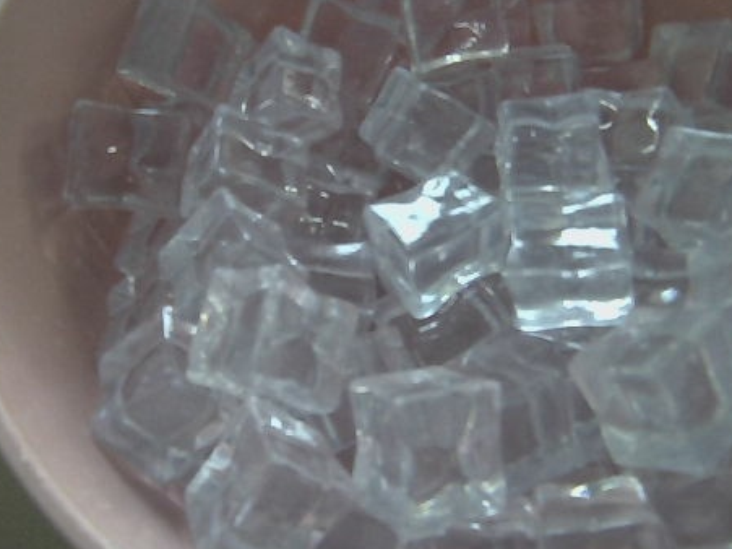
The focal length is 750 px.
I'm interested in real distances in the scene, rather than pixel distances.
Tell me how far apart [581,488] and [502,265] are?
0.155 ft

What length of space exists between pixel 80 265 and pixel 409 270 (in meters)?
0.074

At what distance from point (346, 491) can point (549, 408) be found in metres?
0.044

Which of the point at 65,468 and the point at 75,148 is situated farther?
the point at 75,148

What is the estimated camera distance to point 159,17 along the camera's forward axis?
0.178 metres

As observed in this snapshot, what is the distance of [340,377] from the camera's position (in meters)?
0.144

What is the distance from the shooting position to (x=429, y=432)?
13.9 cm

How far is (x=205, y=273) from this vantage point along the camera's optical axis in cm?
15.3

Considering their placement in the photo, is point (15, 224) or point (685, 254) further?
point (685, 254)

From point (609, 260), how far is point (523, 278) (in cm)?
1.8

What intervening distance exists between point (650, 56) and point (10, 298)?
164 millimetres

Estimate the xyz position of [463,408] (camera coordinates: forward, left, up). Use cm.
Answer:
(13.9, -1.8, -2.4)

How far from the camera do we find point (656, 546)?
0.136 meters

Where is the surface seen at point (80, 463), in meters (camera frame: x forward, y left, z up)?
(0.128, 0.049, -0.033)

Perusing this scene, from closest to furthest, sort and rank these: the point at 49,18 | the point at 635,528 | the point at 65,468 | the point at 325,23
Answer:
1. the point at 65,468
2. the point at 635,528
3. the point at 49,18
4. the point at 325,23

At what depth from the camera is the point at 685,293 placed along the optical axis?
0.162 m

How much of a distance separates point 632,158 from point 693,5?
5.5 cm

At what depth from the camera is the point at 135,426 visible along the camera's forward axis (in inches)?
5.71

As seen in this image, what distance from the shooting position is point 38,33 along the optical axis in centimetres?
15.7

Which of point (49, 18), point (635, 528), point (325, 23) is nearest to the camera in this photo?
point (635, 528)

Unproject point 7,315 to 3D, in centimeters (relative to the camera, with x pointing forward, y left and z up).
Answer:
(13.2, 6.5, -0.7)

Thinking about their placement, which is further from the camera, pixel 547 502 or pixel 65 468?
pixel 547 502

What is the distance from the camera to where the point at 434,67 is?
0.194m
